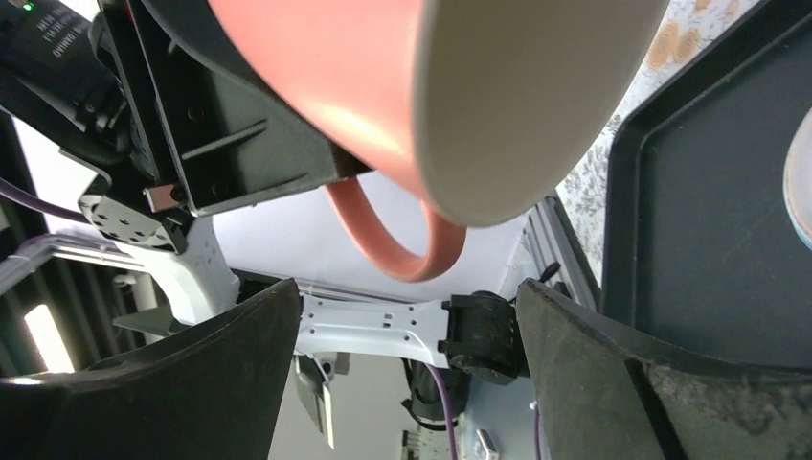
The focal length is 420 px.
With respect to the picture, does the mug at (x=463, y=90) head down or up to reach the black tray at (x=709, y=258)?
down

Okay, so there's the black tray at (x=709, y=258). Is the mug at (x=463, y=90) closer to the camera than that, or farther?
closer

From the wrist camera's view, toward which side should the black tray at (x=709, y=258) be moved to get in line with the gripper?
left

